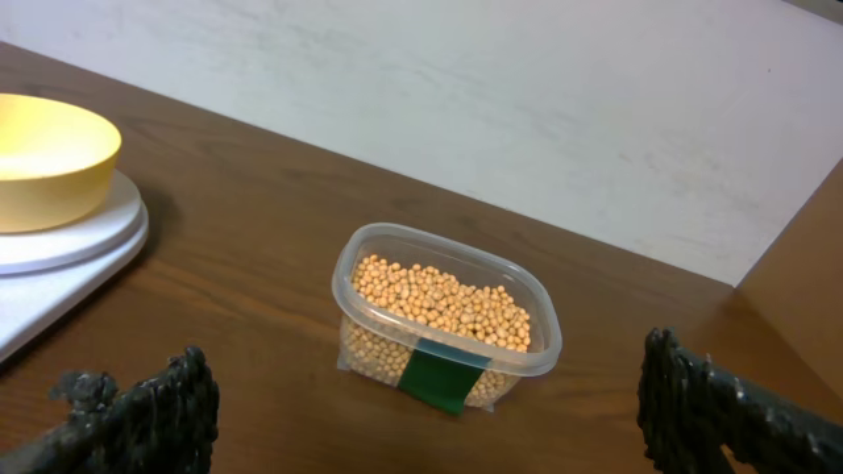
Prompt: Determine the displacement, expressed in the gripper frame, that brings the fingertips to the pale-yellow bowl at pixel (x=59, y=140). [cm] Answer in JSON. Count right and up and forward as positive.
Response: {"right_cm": -27, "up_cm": 0, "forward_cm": 24}

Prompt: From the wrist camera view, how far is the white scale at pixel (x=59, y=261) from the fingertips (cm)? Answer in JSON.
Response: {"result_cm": 28}

